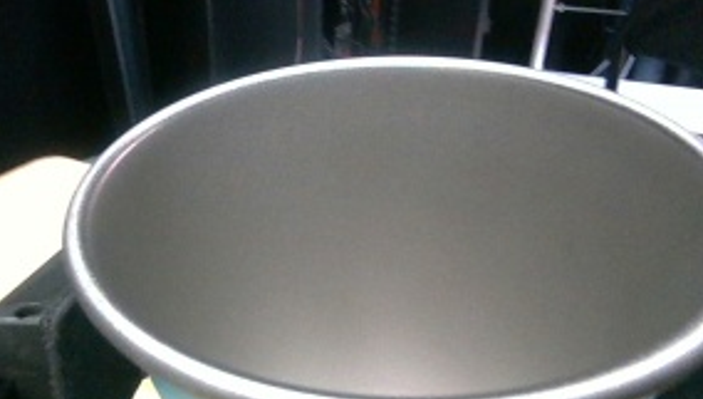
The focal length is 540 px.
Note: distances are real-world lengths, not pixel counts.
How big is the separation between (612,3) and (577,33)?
5.08 inches

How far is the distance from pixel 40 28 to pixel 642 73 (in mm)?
1768

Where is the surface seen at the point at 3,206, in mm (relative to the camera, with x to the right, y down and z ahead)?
(-332, 7, 493)

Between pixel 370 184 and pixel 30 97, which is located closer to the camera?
pixel 370 184

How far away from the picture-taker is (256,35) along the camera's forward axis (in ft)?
4.311

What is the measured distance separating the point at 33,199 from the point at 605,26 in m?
1.765

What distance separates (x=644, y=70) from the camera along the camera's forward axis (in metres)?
1.794

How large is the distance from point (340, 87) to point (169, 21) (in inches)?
53.15

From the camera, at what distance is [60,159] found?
0.583 m

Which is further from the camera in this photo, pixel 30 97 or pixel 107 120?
pixel 107 120

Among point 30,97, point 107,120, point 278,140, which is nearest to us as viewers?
point 278,140

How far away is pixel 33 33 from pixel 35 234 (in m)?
1.013

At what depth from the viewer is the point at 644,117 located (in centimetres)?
8.7

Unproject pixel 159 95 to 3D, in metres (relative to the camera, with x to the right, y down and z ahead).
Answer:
(-0.537, -0.290, 1.481)

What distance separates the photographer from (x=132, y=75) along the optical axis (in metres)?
1.395

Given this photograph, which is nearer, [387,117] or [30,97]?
[387,117]

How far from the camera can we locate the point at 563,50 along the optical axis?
6.081ft

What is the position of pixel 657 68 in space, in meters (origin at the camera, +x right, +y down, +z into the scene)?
(0.978, -0.420, 1.790)

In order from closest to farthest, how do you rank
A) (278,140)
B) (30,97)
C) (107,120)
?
(278,140) < (30,97) < (107,120)

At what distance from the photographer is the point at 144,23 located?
4.526 ft

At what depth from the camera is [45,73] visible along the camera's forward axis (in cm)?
129.2

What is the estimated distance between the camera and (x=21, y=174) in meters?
0.549
